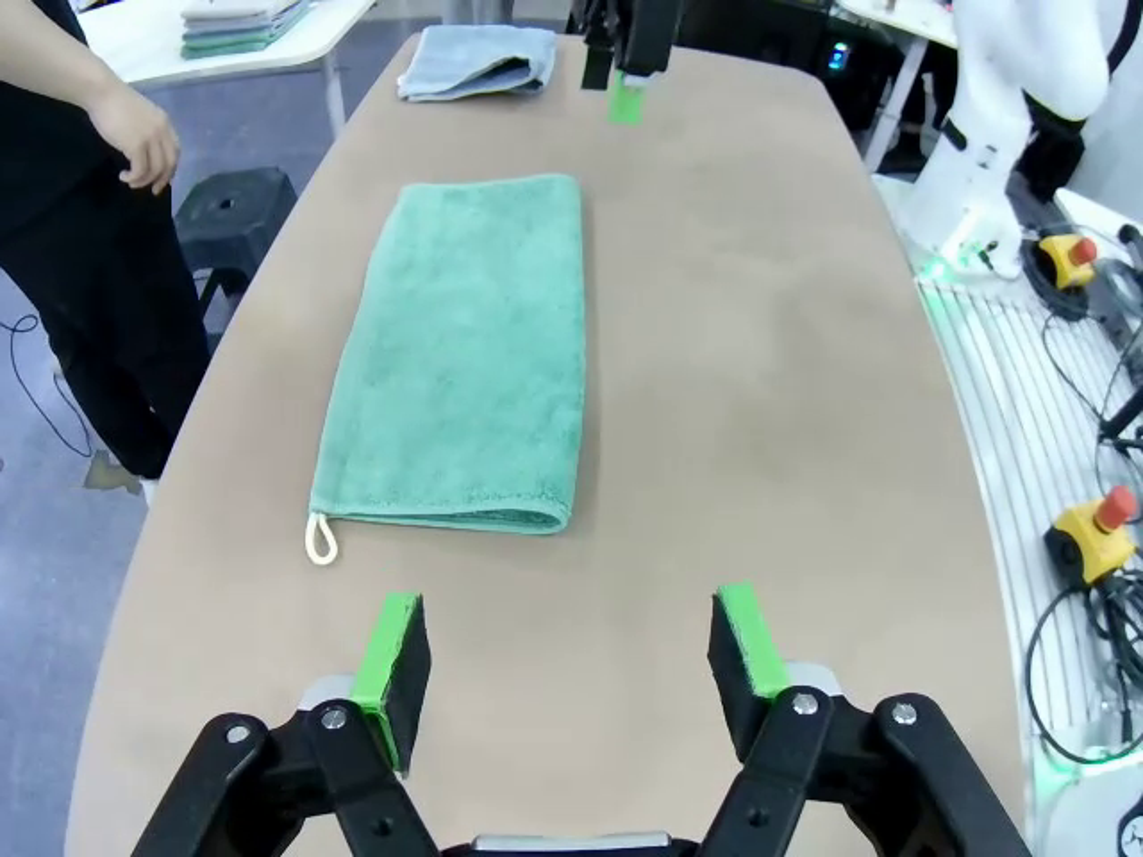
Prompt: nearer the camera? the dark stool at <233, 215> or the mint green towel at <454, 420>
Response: The nearer one is the mint green towel.

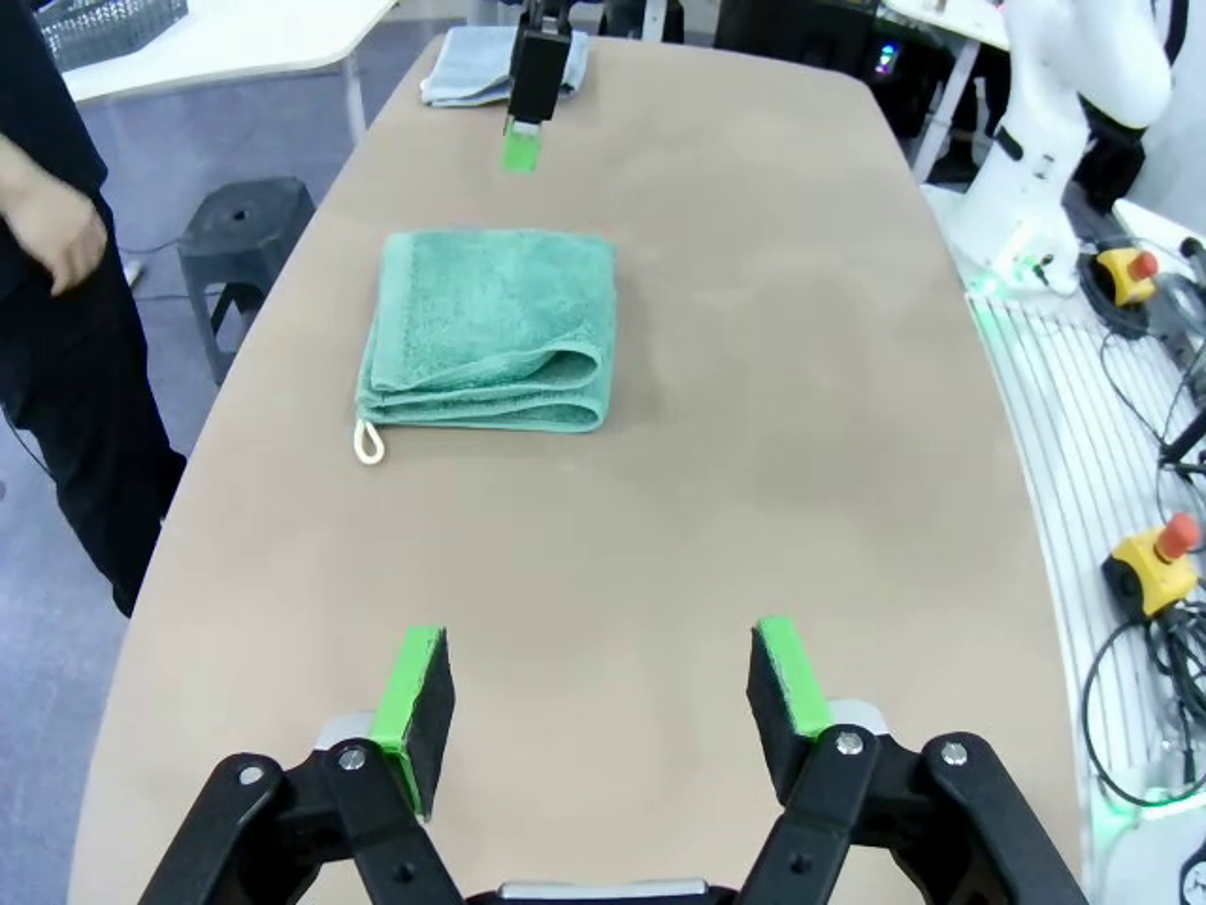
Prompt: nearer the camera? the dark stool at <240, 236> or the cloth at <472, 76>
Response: The nearer one is the cloth.

